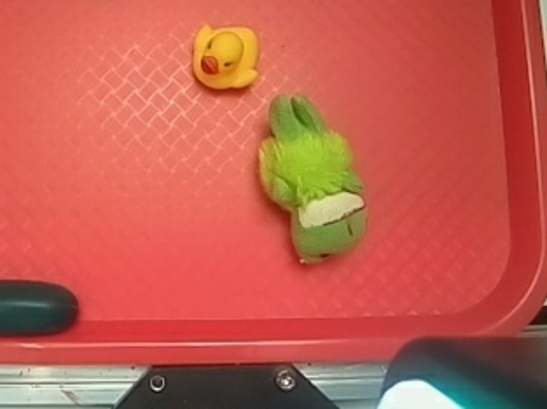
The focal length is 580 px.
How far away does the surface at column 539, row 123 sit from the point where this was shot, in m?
Approximately 0.315 meters.

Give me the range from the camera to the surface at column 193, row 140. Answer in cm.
Approximately 29.8 centimeters.

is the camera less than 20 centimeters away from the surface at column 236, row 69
Nope.

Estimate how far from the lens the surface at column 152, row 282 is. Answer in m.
Approximately 0.289 meters.

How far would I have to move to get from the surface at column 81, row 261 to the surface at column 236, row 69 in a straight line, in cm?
Approximately 12.5 centimeters.

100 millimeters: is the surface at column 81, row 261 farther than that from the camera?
Yep.

